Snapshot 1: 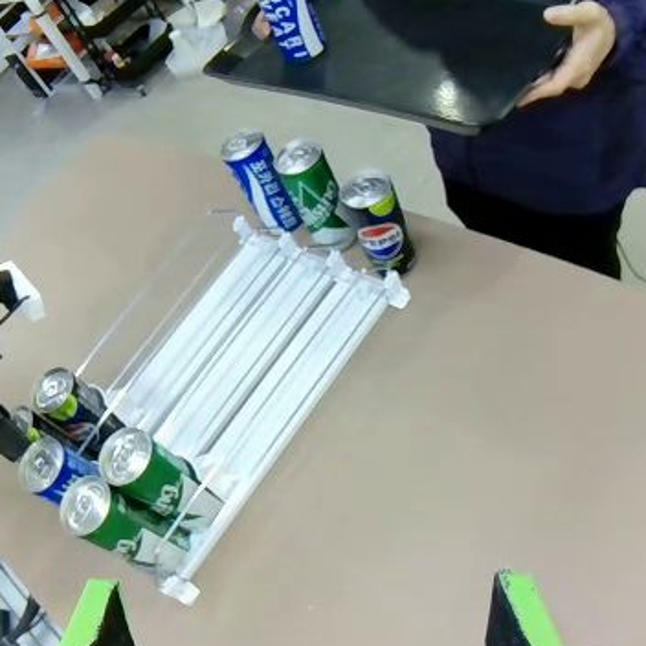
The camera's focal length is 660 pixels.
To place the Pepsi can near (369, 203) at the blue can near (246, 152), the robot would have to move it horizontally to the left in the image.
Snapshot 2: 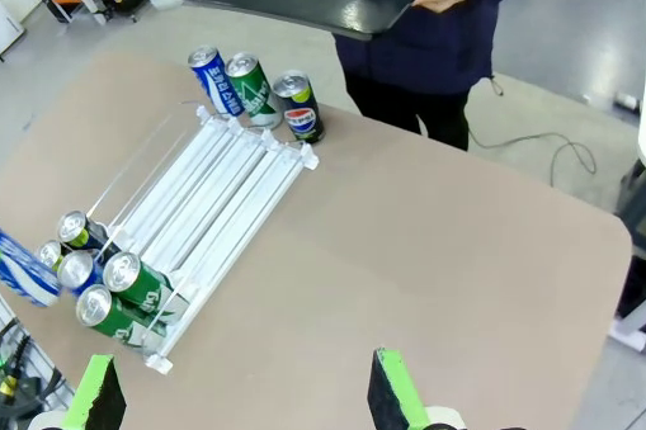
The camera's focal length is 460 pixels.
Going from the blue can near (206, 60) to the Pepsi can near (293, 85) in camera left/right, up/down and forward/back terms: 129 mm right, 63 mm down and 71 mm back.
